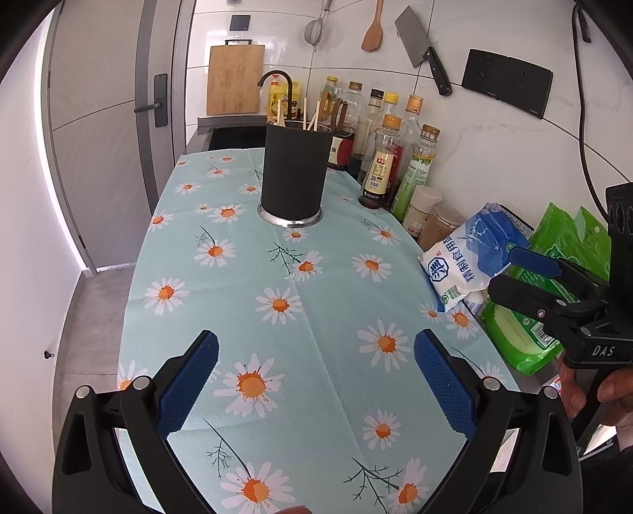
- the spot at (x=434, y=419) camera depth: 19.9 centimetres.
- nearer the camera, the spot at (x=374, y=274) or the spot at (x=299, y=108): The spot at (x=374, y=274).
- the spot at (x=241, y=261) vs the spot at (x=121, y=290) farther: The spot at (x=121, y=290).
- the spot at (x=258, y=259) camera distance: 34.0 centimetres.
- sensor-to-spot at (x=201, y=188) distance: 47.2 centimetres.
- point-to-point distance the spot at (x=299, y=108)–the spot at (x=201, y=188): 84.4 centimetres.
